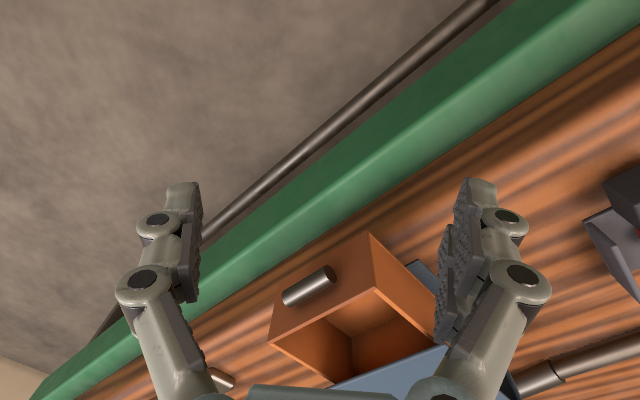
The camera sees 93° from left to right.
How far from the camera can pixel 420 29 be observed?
2.890 feet

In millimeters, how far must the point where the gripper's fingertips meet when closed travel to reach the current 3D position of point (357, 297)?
106

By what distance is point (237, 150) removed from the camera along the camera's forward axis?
1.12 m

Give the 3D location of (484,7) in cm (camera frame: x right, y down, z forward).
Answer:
(32.2, -37.7, 59.6)

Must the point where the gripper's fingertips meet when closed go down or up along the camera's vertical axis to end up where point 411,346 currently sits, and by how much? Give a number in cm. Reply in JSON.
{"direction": "down", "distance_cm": 13.9}

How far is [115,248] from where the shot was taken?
56.41 inches

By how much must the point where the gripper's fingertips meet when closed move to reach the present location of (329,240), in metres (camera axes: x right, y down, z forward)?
(0.008, 0.043, 0.207)

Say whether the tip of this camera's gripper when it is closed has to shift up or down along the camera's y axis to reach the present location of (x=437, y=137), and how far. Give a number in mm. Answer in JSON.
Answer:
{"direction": "up", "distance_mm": 68}

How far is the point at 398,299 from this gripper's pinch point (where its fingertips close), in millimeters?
130

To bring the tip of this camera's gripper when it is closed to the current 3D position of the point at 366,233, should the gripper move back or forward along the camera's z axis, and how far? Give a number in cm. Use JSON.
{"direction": "forward", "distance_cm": 11.9}

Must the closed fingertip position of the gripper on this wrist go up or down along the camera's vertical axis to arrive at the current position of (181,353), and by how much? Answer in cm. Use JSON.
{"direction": "down", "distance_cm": 3.3}

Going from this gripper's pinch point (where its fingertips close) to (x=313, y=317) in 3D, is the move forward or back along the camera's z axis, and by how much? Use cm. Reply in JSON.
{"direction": "forward", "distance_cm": 9.5}

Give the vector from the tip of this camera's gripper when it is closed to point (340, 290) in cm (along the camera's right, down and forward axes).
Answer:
(1.3, 6.7, 9.3)

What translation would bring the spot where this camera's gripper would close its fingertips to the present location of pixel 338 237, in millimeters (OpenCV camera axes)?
(18, 39, 197)

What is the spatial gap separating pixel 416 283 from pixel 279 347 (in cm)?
13.9

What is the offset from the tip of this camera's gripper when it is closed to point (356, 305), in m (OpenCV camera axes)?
(0.036, 0.108, 0.177)

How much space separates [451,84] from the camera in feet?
1.00

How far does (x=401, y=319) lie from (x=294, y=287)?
13.9 cm

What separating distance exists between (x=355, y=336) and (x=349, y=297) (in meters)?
0.15

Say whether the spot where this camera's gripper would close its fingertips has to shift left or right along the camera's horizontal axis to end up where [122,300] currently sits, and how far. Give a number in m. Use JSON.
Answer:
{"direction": "left", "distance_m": 0.058}
